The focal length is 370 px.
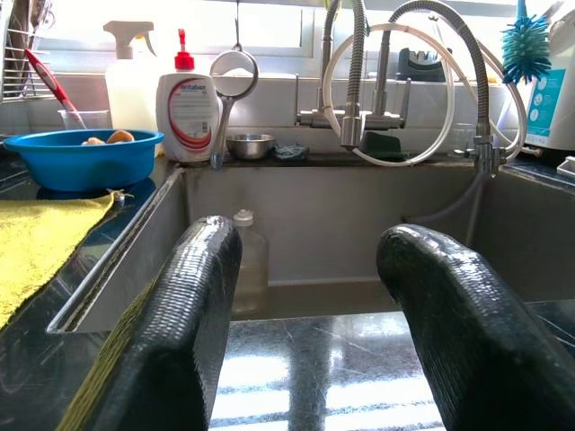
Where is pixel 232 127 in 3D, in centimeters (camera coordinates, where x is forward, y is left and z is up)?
(61.3, 10.3, 15.3)

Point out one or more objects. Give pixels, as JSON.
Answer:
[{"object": "bottle", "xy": [244, 270]}]

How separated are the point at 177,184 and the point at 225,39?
0.283 m

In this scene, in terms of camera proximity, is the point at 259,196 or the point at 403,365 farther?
the point at 259,196

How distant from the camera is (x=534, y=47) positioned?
49.2 centimetres

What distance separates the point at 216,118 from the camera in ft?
1.882

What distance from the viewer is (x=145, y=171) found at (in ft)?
1.468

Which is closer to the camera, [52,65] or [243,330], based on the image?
[243,330]

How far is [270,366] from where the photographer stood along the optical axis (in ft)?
0.512

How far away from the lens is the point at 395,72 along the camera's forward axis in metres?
0.694

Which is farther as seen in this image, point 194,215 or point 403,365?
point 194,215

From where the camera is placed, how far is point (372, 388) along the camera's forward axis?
0.145 metres

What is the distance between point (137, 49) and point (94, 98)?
10.4 centimetres

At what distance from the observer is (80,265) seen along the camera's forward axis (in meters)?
0.245

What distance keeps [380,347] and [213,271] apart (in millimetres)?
125

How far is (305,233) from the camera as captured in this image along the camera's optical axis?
0.654 meters

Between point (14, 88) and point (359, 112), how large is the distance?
0.444 metres

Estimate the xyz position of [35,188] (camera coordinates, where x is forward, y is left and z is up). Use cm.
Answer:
(42.0, 30.4, 3.5)
